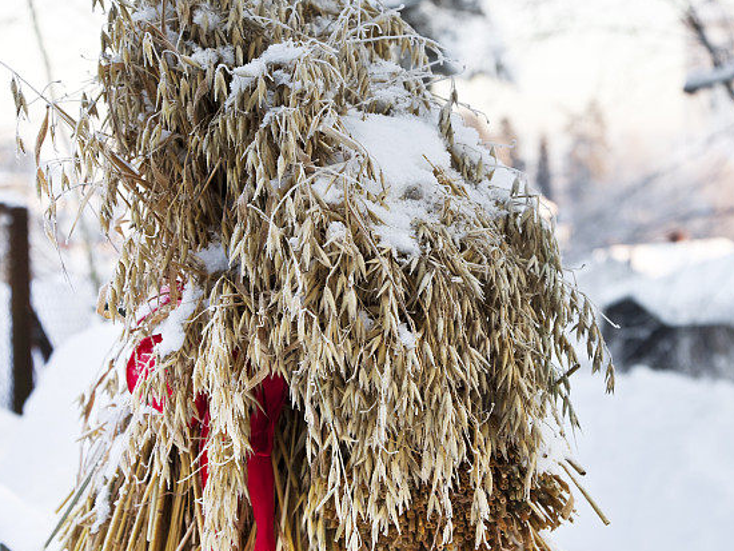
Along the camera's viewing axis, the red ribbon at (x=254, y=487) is 1.00 m out.
